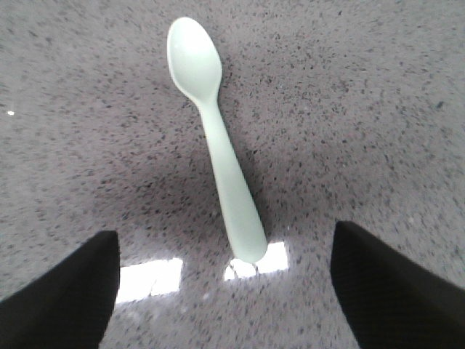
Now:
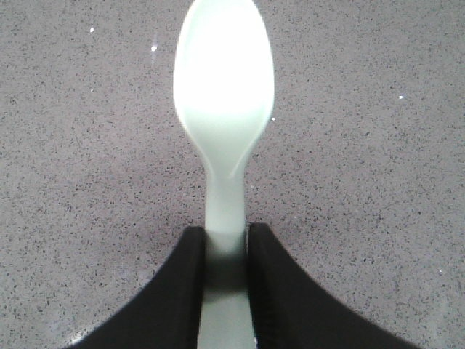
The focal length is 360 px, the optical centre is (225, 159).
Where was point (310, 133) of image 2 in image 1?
[343, 108]
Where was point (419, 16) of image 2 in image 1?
out of view
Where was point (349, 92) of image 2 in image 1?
[409, 32]
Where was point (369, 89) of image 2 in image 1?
[444, 25]
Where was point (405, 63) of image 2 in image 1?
out of view
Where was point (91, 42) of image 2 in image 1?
out of view
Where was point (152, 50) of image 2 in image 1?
out of view
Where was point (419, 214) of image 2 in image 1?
out of view
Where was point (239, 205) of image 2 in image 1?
moved
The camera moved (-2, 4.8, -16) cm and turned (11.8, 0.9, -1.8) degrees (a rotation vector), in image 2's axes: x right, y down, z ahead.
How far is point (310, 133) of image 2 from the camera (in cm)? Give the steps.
In image 1: (343, 108)
Lens distortion: small
Without the rotation = (343, 108) rotated by (-11.8, -0.9, 1.8) degrees = (336, 186)
Disparity in y = 186 - 133 = 53 px
Pixels from centre = 186 - 159 = 27 px
Depth = (focal length * move down - pixels from centre * move ahead) / disparity = (360 * 4.8 - 27 * (-16)) / 53 = (1728 - (-432)) / 53 = 2160 / 53 = 40.8 cm
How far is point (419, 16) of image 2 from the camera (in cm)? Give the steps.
In image 1: out of view, so can't triangulate
Estimated depth: about 46.2 cm
